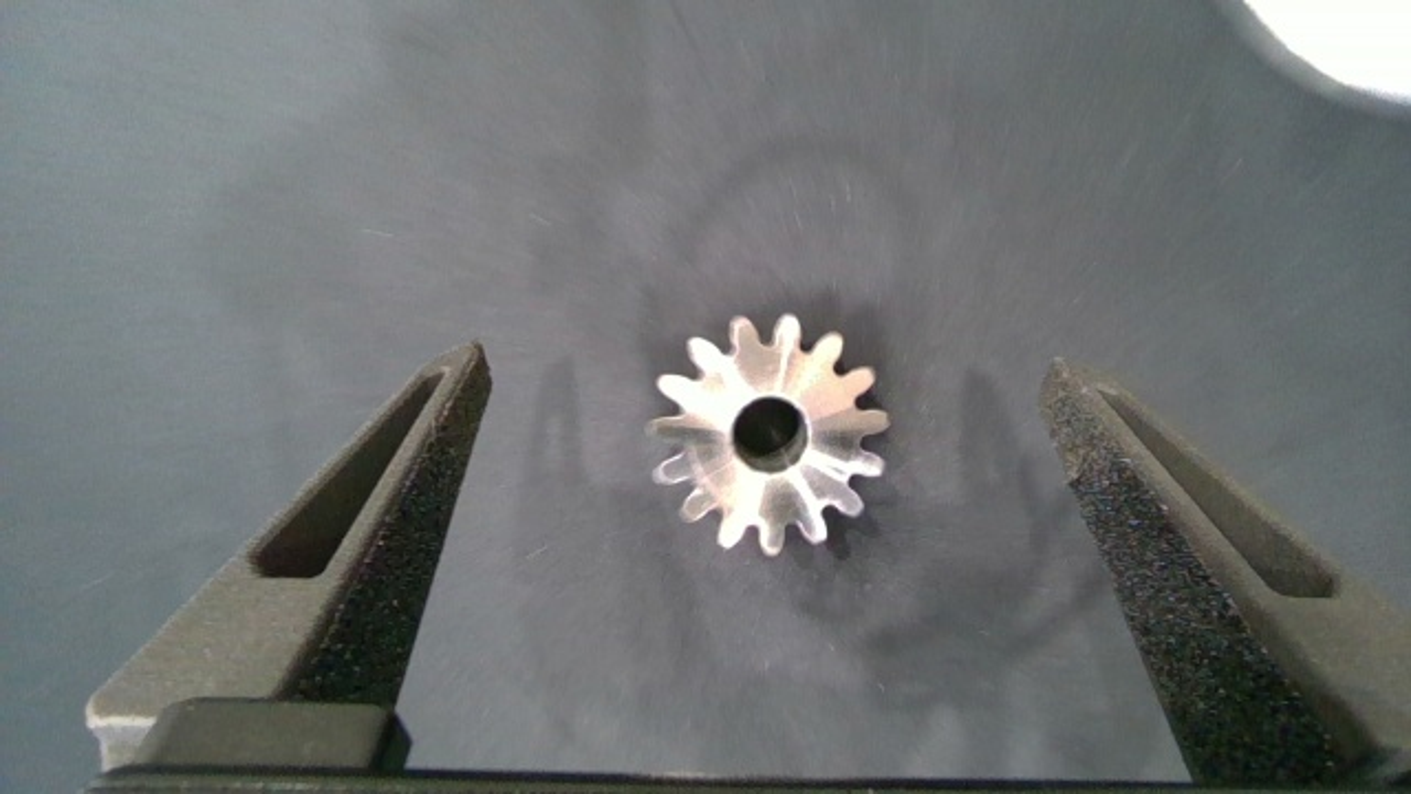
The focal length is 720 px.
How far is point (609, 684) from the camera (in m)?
0.187
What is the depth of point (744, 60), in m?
0.173
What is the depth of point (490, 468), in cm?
18.3
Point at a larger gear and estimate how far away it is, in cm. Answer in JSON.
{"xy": [770, 431], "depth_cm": 16.0}
